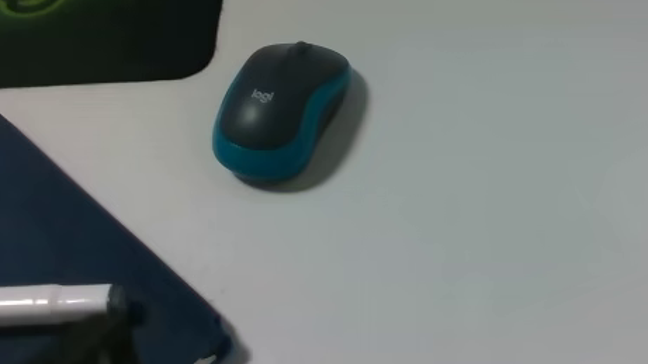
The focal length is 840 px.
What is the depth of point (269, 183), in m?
0.447
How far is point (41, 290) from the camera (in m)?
0.386
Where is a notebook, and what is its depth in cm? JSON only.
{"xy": [54, 250], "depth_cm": 42.0}
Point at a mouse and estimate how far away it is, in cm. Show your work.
Position in the image: (281, 108)
Opposite edges: (239, 178), (312, 45)
Size in pixels = sqrt((312 - 239)^2 + (178 - 45)^2) = 152 px
Real size ≈ 8.4 cm
Depth = focal length * real size / size in pixels = 840 * 8.4 / 152 = 46.4 cm
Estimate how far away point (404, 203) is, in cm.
43.4
